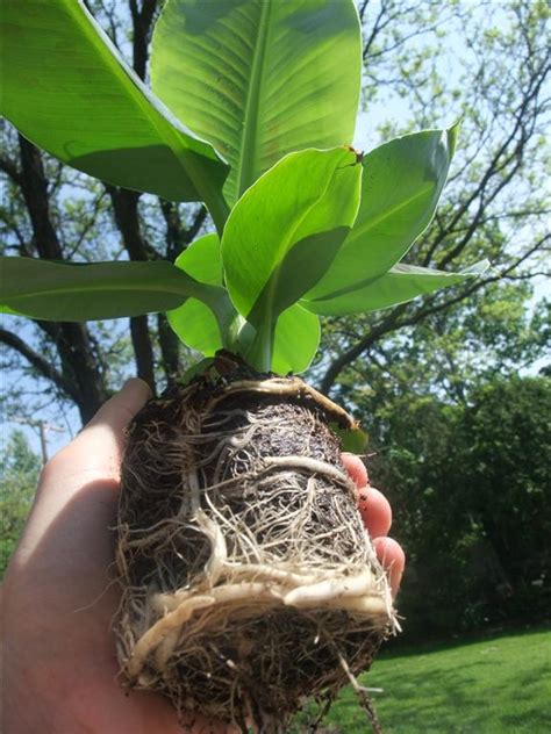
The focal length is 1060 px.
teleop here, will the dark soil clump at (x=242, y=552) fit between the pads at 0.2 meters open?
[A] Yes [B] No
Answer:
A
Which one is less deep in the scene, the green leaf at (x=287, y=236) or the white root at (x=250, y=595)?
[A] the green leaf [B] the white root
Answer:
B
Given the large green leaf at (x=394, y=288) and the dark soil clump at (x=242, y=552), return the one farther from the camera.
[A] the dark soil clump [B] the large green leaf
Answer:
B
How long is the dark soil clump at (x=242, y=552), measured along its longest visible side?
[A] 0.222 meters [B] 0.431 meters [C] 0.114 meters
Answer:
C
